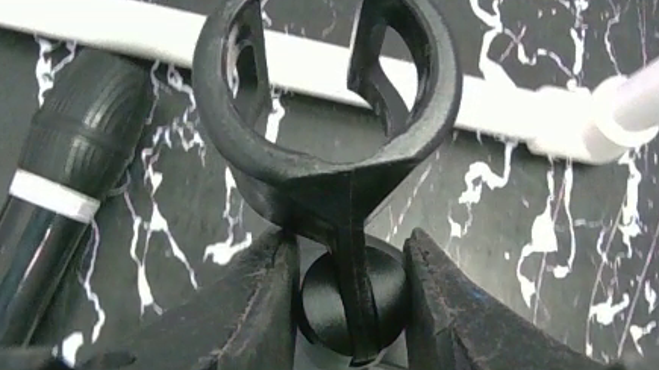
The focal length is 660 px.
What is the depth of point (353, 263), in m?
0.125
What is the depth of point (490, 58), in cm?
35.3
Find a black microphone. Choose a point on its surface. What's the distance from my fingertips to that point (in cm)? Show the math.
Where the fingertips would meet: at (350, 237), depth ~ 14.9 cm
Black microphone: at (90, 119), depth ~ 28.2 cm
Ahead = object depth - fingertip depth = 28.2 - 14.9 = 13.3 cm
Right of the fingertips ~ -11.5 cm
Down from the fingertips ~ -3.5 cm
Straight-line distance = sqrt(ahead**2 + right**2 + down**2) = sqrt(13.3**2 + (-11.5)**2 + (-3.5)**2) = 17.9 cm
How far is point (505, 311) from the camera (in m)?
0.095
